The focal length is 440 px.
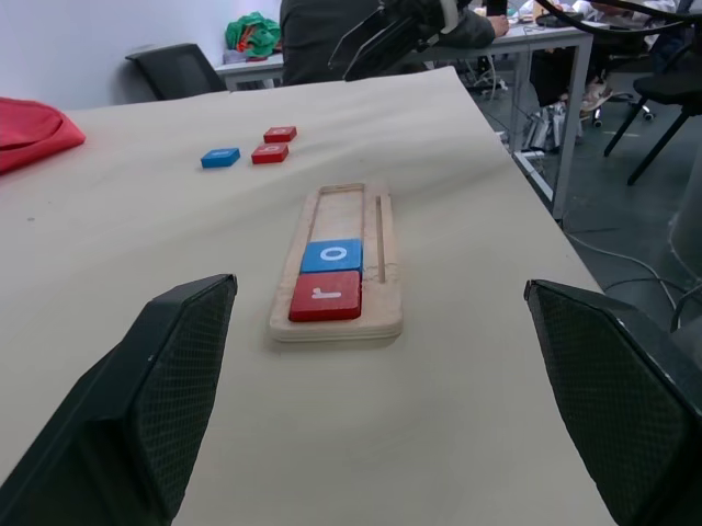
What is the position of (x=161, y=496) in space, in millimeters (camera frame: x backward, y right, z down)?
(-63, -28, 35)

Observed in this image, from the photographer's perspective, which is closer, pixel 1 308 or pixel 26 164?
pixel 1 308

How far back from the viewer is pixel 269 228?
0.928ft

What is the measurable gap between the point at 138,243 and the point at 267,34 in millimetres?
1494

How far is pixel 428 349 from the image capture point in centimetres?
17.7

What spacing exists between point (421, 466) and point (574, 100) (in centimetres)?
149.7

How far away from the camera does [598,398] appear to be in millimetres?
73

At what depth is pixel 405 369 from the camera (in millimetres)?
168

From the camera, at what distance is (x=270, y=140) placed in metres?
0.45

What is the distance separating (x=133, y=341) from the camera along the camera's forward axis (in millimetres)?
67

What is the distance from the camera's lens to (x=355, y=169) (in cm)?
35.6

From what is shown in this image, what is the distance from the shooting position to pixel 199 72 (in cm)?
123.3

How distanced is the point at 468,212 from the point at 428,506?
19.1 centimetres

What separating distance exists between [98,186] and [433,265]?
342mm

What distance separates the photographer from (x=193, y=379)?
75 millimetres

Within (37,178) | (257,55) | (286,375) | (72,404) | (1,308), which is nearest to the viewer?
(72,404)

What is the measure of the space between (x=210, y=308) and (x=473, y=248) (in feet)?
0.59

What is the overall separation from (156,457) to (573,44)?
1.52 m

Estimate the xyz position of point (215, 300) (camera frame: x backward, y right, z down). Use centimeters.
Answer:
(-8.9, -2.8, 0.8)

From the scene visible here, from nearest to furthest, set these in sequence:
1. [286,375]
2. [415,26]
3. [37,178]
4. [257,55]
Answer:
[286,375], [415,26], [37,178], [257,55]

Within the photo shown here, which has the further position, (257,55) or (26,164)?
(257,55)

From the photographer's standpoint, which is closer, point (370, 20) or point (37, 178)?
point (370, 20)

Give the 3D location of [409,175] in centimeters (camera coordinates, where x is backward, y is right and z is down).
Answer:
(-33.1, 4.5, -6.8)
